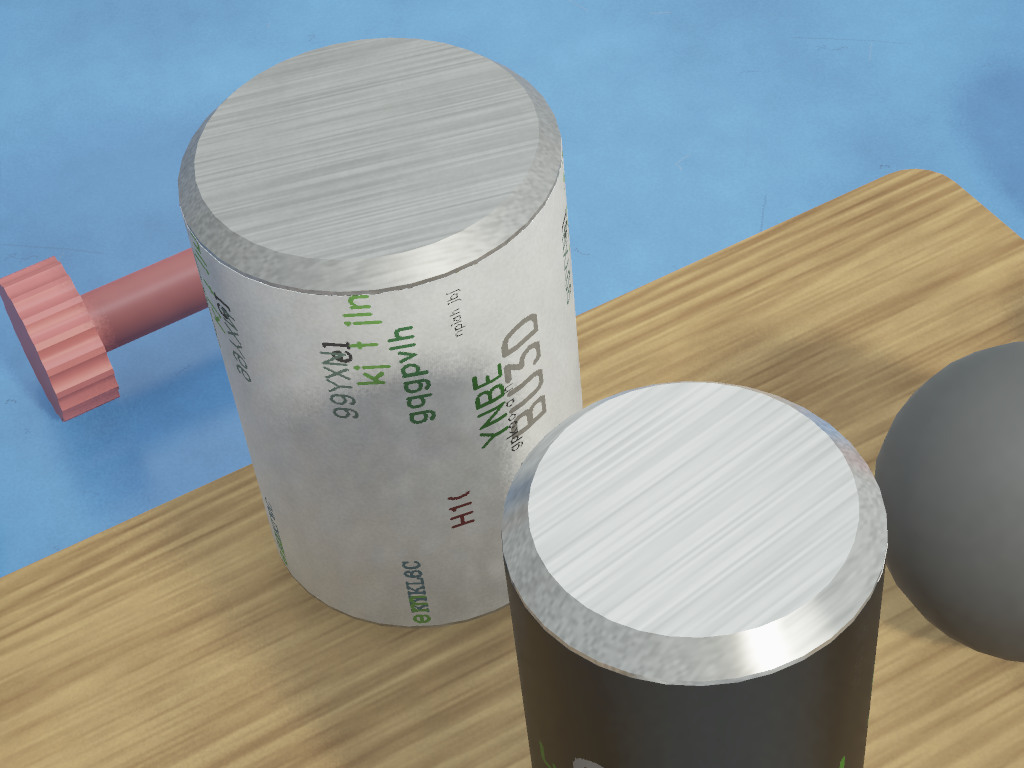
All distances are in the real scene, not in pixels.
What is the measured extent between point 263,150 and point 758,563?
150mm

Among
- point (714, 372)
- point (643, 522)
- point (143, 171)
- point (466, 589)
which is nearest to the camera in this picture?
point (643, 522)

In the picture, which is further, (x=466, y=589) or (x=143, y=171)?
(x=143, y=171)

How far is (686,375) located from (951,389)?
0.099 m

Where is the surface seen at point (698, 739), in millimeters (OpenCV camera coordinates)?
(25, 47, 243)

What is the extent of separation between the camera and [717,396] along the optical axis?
262 mm

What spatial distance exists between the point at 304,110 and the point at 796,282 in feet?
0.534

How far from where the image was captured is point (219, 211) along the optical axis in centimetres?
33.6

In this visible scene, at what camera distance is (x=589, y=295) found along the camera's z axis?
18.56 inches

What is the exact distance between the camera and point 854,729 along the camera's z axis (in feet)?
0.863

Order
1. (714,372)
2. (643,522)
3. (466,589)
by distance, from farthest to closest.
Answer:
(714,372)
(466,589)
(643,522)

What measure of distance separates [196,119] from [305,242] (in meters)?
0.222

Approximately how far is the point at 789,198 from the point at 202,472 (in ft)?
0.568

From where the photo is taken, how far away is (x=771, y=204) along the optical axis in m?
0.490

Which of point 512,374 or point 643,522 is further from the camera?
point 512,374

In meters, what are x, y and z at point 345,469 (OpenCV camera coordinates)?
(-0.033, 0.017, 0.361)

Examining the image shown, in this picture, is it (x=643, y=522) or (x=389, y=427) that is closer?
(x=643, y=522)

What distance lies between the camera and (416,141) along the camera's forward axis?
0.345m

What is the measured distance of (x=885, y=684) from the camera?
38.3 cm

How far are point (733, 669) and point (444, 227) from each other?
121 millimetres

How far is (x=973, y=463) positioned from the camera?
34.7 cm

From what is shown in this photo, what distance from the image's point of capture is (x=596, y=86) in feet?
1.743

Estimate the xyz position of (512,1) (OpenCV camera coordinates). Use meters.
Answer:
(0.000, -0.118, 0.564)
